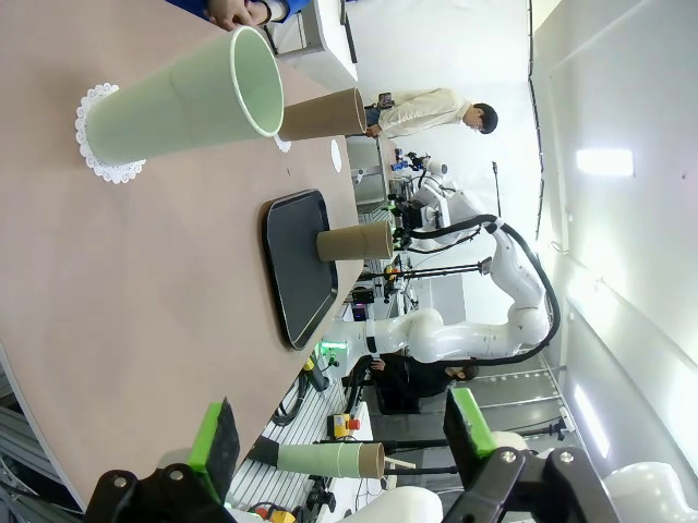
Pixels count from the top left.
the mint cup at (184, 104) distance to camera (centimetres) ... 24.3
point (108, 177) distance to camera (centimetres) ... 30.4
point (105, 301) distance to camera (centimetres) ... 29.5
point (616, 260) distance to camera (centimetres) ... 264.2
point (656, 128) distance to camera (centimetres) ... 180.5
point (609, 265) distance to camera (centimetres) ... 279.3
